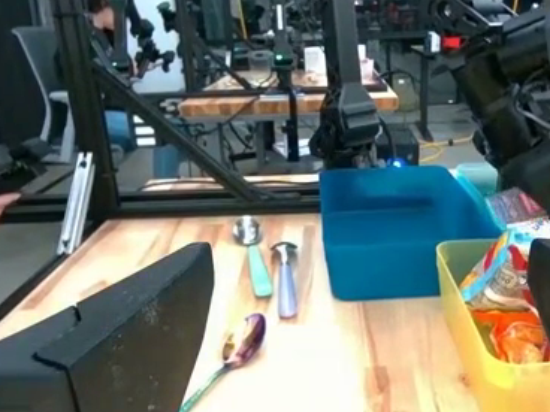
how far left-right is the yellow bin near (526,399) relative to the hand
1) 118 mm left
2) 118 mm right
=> 2)
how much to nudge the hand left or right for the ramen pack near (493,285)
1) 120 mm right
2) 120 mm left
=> 1)
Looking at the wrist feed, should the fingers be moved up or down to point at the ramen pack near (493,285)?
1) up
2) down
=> 2)
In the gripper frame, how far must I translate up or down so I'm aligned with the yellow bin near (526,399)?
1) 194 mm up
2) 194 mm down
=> 2)
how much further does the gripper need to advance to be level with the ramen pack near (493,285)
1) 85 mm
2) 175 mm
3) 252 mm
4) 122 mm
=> 3)
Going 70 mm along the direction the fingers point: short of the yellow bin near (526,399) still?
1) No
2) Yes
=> 2)
